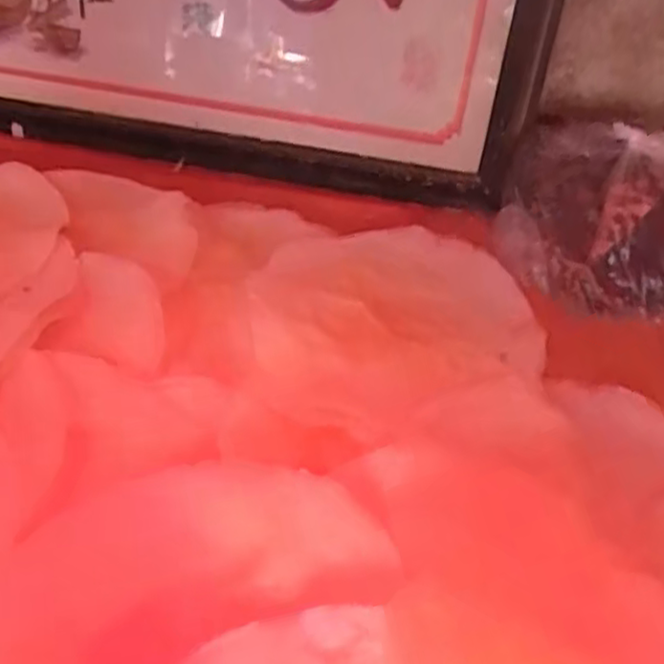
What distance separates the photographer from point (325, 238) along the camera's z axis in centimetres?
98.7

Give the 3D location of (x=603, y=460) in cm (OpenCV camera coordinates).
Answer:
(27.7, 13.2, 72.9)

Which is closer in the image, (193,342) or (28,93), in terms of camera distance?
(193,342)

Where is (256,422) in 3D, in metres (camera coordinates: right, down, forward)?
(-0.075, 0.091, 0.718)

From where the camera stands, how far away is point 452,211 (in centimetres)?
103.5

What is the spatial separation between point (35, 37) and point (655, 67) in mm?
883

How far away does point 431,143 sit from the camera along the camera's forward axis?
1.03m

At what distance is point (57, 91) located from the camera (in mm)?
1094

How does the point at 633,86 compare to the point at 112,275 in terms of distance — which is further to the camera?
the point at 633,86

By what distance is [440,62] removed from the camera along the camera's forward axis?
961 millimetres

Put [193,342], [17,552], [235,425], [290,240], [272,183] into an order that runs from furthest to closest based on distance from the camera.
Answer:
[272,183]
[290,240]
[193,342]
[235,425]
[17,552]

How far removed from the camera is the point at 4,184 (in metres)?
1.00

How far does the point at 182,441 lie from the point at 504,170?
1.998ft

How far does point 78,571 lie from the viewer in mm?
592

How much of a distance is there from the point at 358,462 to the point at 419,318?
9.93 inches

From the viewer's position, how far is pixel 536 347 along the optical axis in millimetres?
842

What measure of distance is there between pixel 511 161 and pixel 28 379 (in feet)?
2.26

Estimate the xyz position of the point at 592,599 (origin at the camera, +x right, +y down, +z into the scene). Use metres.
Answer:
(0.221, 0.227, 0.601)

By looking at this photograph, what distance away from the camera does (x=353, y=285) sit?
90.5 cm

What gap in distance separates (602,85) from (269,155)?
0.49 m

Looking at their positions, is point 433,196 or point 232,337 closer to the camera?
point 232,337

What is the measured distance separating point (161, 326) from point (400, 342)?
0.928ft

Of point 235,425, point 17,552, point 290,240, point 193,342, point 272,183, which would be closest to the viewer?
point 17,552
